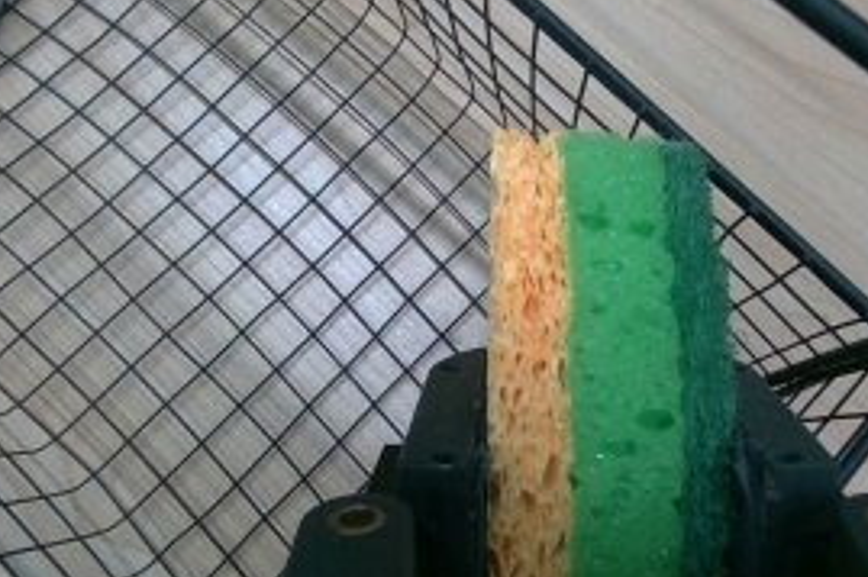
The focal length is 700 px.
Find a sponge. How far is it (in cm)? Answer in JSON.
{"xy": [608, 349], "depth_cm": 7.7}
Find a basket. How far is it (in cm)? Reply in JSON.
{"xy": [166, 211], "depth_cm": 18.7}
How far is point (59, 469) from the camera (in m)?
0.173
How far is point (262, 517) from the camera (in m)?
0.174
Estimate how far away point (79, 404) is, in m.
0.176
